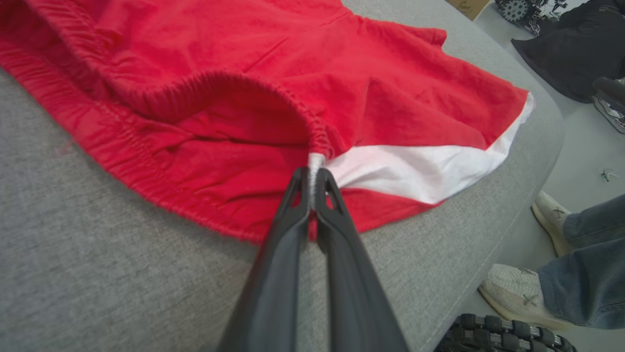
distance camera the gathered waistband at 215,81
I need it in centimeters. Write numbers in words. Eleven centimetres
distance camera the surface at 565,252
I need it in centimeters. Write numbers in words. Sixty-seven centimetres
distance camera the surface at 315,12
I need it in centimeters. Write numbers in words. Twenty-one centimetres
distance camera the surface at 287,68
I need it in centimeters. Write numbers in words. Sixteen centimetres
